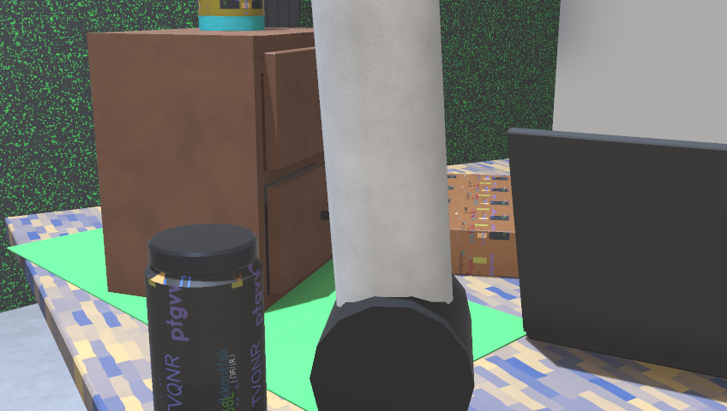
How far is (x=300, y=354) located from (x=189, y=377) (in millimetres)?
184

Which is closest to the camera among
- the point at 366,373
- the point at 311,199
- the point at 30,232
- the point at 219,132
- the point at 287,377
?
the point at 366,373

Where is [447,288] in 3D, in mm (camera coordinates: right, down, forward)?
(42, 41, 392)

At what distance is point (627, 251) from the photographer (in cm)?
59.0

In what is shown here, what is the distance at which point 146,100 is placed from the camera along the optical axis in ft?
2.39

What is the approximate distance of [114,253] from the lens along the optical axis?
0.78 meters

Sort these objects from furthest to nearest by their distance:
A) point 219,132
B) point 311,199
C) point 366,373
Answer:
point 311,199 → point 219,132 → point 366,373

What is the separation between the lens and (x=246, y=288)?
1.577 ft

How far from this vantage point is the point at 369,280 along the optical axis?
14.85 inches

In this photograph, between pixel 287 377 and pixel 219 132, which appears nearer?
pixel 287 377

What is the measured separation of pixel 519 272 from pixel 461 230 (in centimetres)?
19.1

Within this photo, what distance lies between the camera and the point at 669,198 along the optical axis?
54.9 centimetres

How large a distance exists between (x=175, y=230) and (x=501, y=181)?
0.64 meters

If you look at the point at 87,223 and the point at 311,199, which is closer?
the point at 311,199

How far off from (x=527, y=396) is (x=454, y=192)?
446mm

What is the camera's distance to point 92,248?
0.94 m

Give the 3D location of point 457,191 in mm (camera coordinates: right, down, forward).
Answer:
(121, -18, 1009)

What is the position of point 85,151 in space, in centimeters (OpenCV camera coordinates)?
(-113.9, -21.9, 321.5)

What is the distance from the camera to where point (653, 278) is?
594 millimetres

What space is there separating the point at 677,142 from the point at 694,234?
0.07m

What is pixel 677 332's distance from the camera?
61.3cm

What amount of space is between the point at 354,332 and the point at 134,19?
3.15 metres

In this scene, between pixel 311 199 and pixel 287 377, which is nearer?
pixel 287 377
